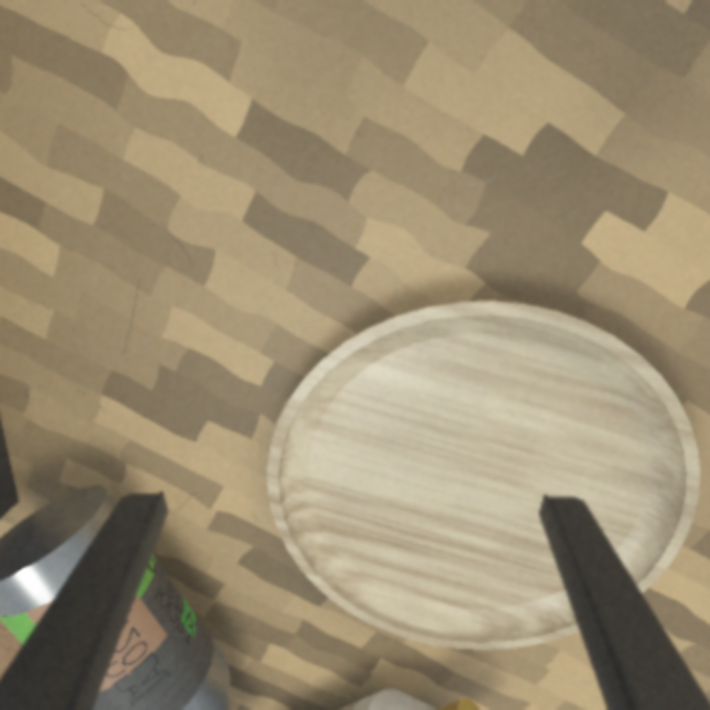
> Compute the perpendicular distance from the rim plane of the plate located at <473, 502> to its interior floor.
Approximately 0.3 inches.
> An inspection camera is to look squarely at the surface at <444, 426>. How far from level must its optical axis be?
Approximately 90 degrees.
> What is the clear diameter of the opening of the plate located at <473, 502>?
Approximately 5.9 inches.
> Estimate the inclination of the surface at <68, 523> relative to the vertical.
Approximately 0 degrees.
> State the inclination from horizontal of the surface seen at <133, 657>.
Approximately 48 degrees.
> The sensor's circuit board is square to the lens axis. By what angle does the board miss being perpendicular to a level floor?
Approximately 65 degrees.
